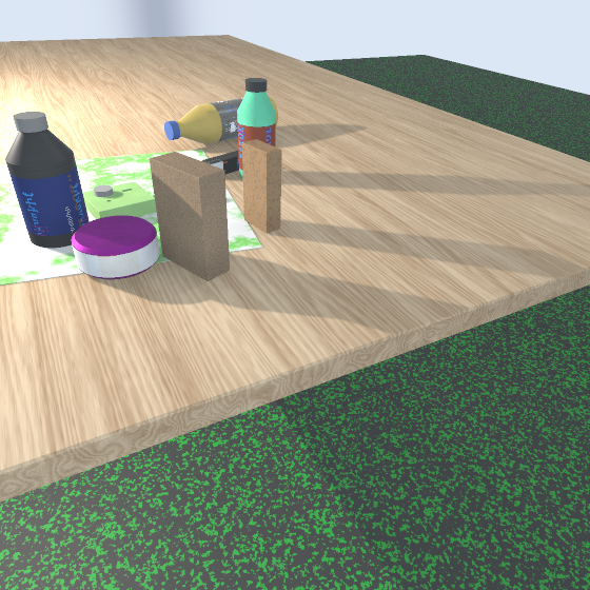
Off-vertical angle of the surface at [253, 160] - 0 degrees
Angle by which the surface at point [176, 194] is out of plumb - 0 degrees
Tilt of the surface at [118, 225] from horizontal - 0 degrees
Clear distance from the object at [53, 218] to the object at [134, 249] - 1 in
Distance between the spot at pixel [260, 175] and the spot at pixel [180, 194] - 5 in
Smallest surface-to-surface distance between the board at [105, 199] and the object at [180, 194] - 4 in
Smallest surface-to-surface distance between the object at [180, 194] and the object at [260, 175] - 3 in
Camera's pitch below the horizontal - 35 degrees
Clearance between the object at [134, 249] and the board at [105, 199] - 2 in
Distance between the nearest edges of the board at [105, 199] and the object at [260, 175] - 5 in
